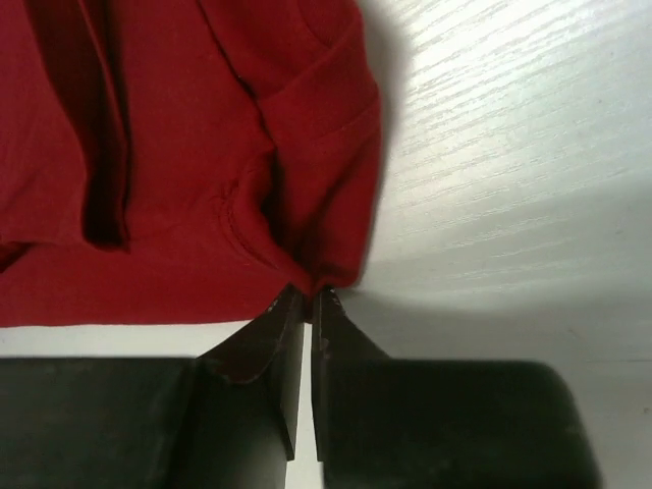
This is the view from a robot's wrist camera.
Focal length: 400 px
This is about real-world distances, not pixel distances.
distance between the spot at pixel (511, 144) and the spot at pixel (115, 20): 0.15 meters
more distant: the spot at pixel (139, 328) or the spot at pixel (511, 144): The spot at pixel (139, 328)
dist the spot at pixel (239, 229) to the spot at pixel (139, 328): 0.13 meters
